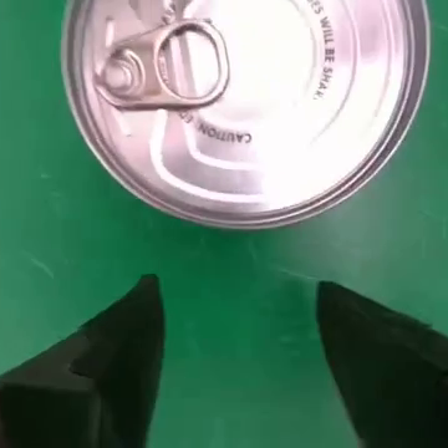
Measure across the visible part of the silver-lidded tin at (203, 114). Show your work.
True span ≈ 10.5 cm
Opposite edges: (75, 114), (413, 114)
Apparent span = 413 − 75 = 338 px
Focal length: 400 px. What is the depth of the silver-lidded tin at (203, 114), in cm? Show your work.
Distance from the camera = focal length × true span ÷ apparent span = 400 × 10.5 ÷ 338 = 12.4 cm
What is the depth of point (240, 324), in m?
0.125
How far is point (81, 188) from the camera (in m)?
0.128
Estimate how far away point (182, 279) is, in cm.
12.6
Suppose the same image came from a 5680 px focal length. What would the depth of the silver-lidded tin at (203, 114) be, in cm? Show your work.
Distance from the camera = focal length × true span ÷ apparent span = 5680 × 10.5 ÷ 338 = 176.4 cm
